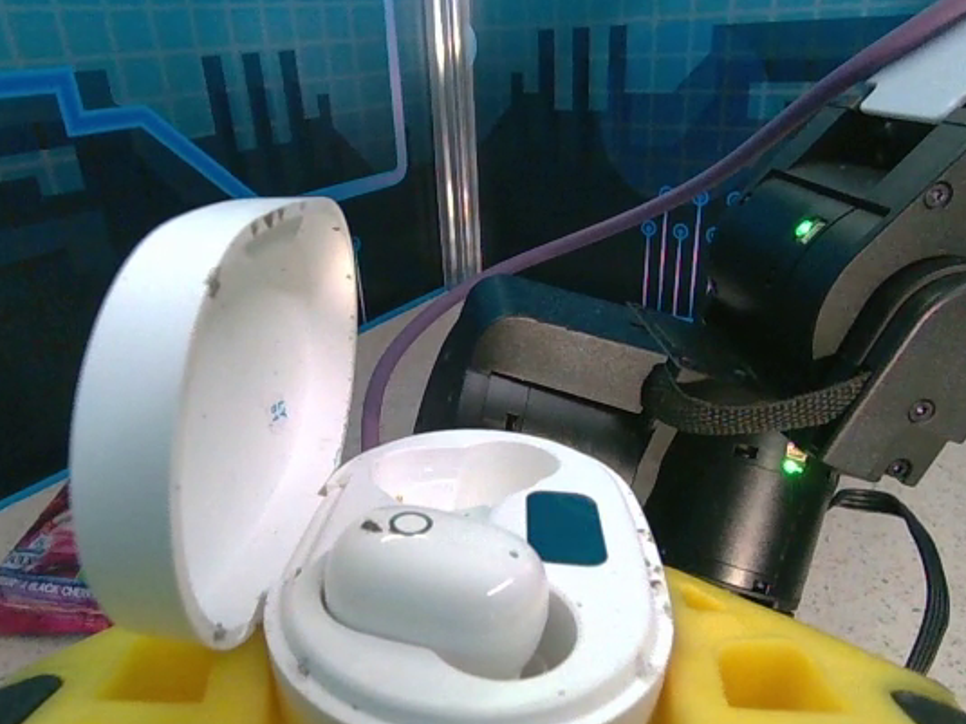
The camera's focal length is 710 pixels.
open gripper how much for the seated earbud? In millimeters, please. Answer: 12mm, roughly.
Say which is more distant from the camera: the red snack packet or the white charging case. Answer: I think the red snack packet.
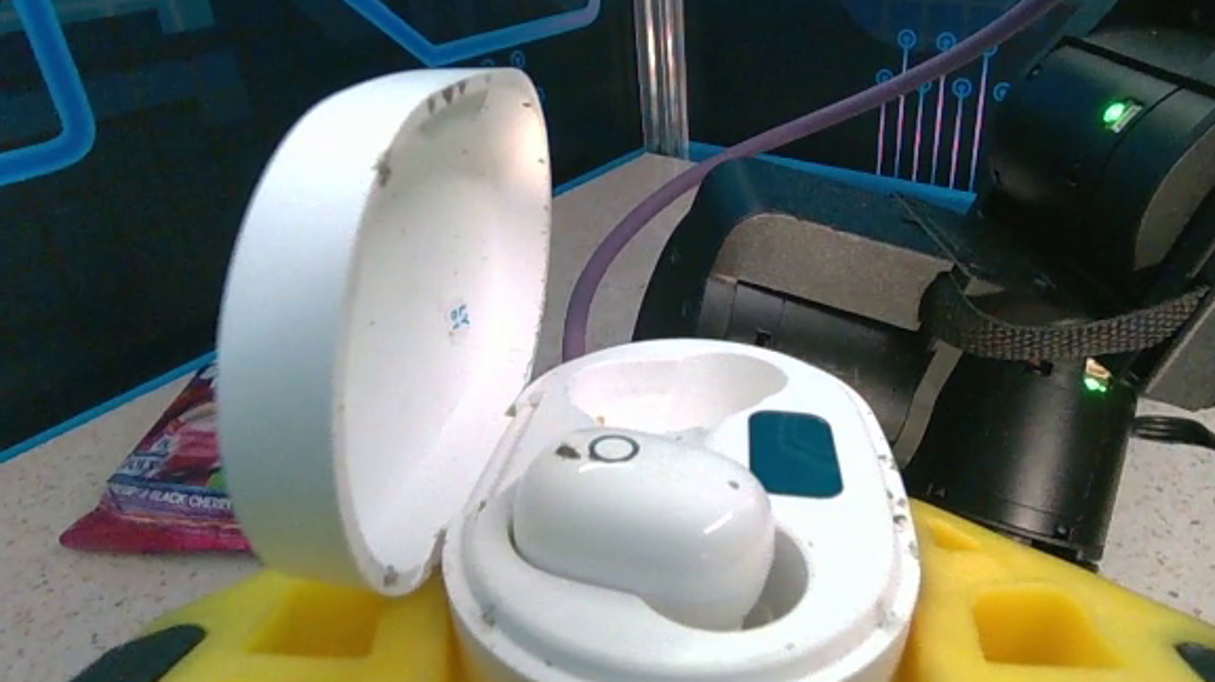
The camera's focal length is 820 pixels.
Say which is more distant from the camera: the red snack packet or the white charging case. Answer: I think the red snack packet.
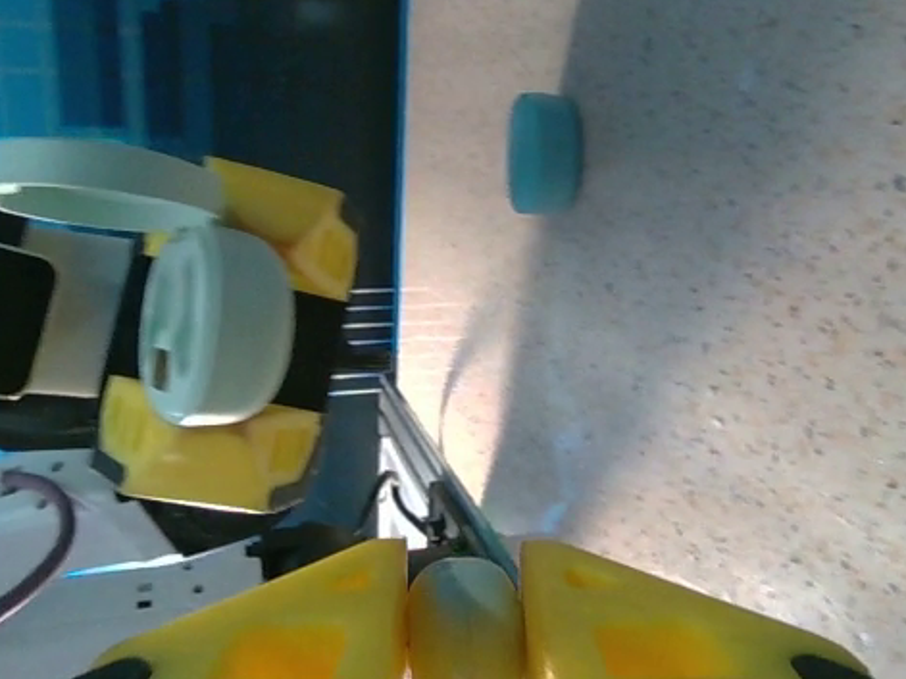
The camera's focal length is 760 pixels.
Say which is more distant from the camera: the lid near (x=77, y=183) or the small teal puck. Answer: I think the small teal puck.
